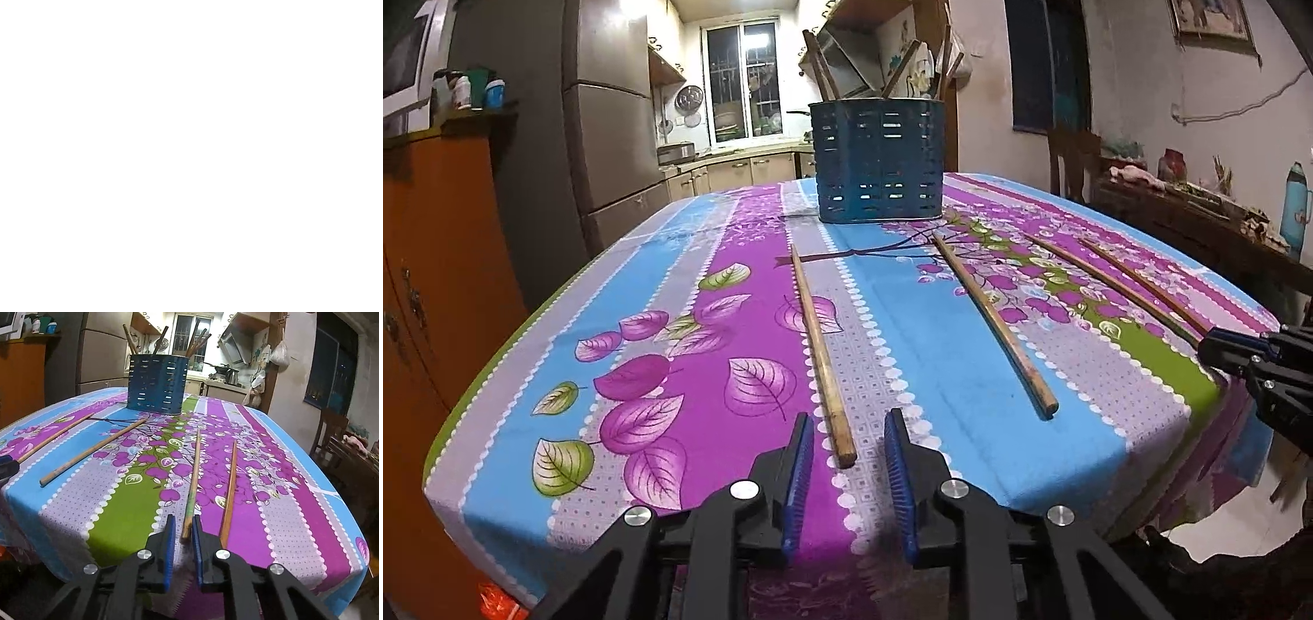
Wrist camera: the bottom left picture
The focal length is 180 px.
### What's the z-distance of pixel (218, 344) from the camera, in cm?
about 295.1 cm

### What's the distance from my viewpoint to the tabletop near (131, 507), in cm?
about 13.8 cm

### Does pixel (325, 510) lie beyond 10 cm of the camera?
yes

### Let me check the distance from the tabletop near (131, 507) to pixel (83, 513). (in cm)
about 4.2 cm

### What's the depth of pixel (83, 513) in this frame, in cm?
about 12.1 cm

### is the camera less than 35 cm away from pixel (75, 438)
yes

